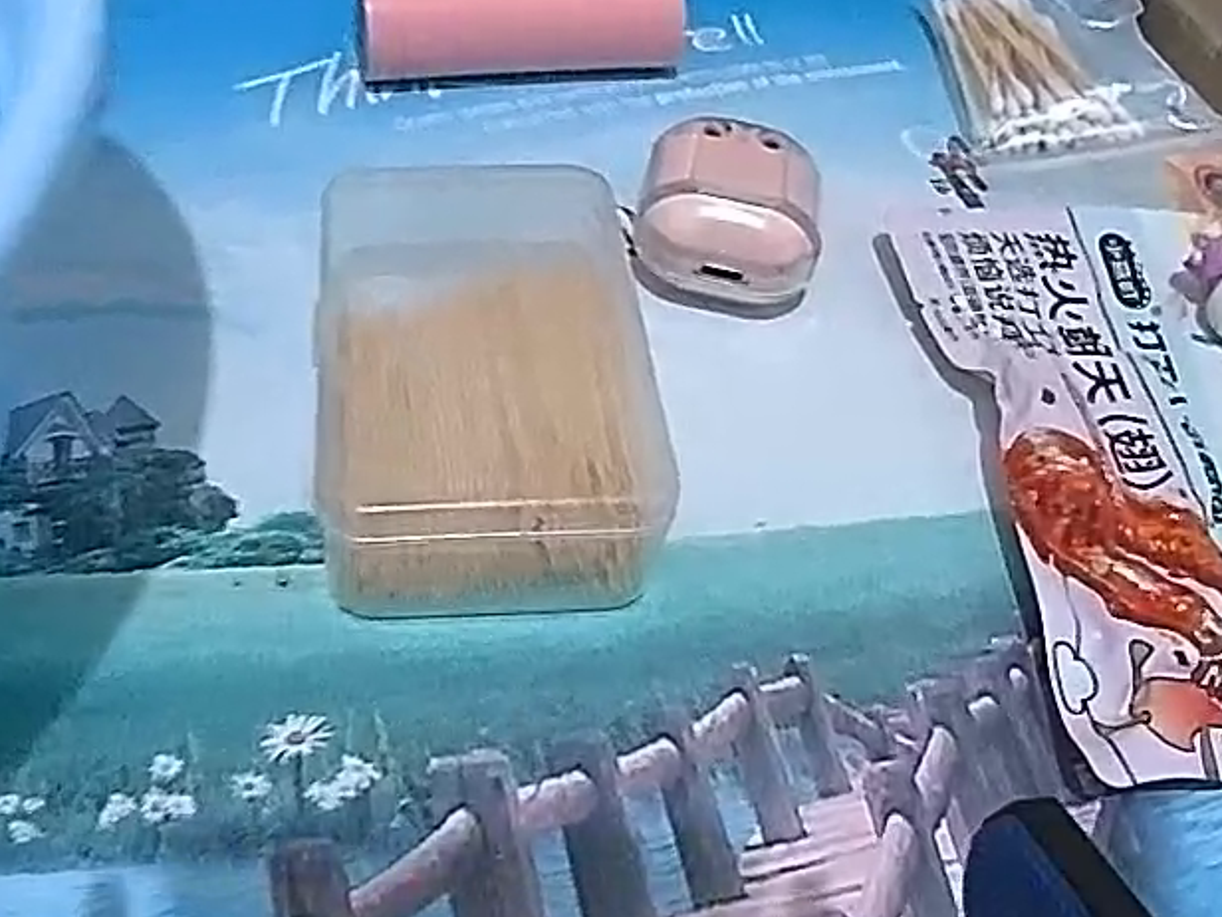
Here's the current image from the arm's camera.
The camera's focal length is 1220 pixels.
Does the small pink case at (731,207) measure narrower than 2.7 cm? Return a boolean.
False
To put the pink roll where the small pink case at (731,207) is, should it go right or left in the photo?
right
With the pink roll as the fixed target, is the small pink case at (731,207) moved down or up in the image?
up
